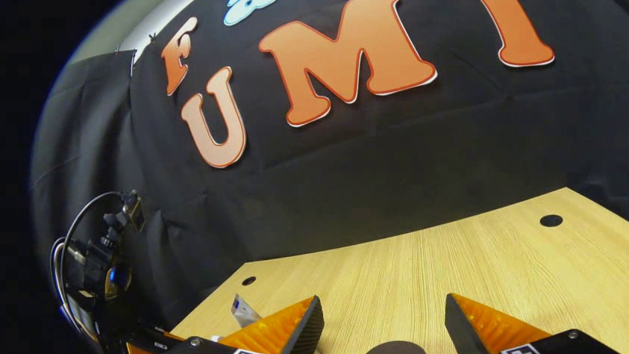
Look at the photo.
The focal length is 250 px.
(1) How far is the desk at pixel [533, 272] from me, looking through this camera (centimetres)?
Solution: 20.7 centimetres
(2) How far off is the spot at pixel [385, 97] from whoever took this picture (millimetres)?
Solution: 460 millimetres
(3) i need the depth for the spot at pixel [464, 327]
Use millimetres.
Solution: 80 millimetres
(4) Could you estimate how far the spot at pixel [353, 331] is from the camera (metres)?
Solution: 0.288 metres
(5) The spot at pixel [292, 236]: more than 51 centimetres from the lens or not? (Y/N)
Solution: Y
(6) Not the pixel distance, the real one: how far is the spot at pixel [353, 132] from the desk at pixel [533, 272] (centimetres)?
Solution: 46.8 centimetres
